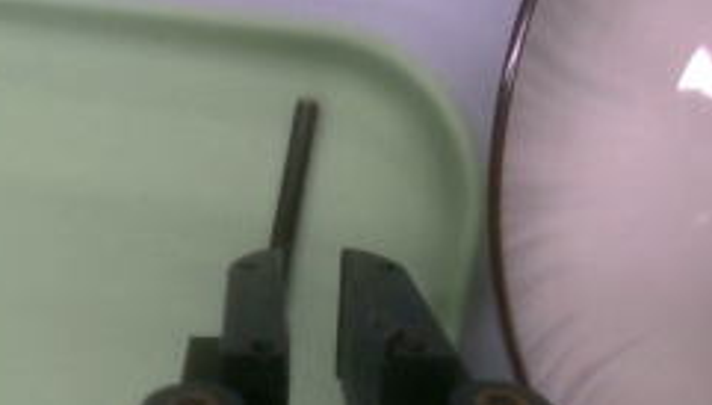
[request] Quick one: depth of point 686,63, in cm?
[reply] 12.5 centimetres.
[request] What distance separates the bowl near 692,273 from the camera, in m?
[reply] 0.127 metres.
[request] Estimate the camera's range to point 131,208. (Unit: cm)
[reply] 13.7 centimetres.
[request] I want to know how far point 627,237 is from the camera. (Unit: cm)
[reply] 12.5 centimetres.
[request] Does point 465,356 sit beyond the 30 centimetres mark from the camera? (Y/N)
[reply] N.
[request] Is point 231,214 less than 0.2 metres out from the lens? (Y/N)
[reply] Y.
